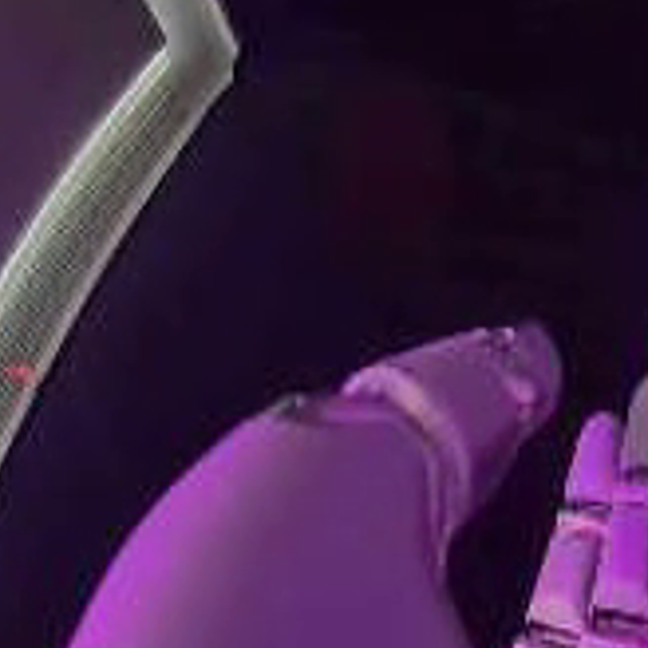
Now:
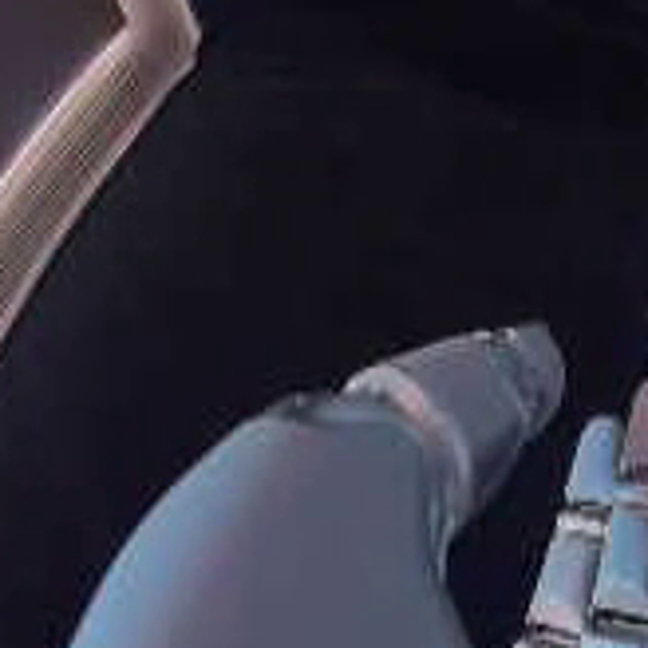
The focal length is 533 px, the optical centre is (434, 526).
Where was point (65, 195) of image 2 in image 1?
[110, 212]
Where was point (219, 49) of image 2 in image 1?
[257, 62]
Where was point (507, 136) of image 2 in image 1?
[553, 143]
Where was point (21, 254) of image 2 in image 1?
[69, 272]
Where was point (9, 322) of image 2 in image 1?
[59, 339]
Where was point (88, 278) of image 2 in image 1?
[137, 295]
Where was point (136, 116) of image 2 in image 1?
[178, 132]
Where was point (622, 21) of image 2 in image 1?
out of view
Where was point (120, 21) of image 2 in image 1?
[159, 39]
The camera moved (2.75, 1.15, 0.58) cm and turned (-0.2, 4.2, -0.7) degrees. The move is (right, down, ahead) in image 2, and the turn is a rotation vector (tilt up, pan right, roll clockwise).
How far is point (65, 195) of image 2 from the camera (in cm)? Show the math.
In image 1: (110, 212)
Lens distortion: too large to triangulate
Estimated depth ≈ 92.6 cm
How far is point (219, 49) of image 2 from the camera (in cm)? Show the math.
In image 1: (257, 62)
Lens distortion: too large to triangulate
Estimated depth ≈ 114.5 cm
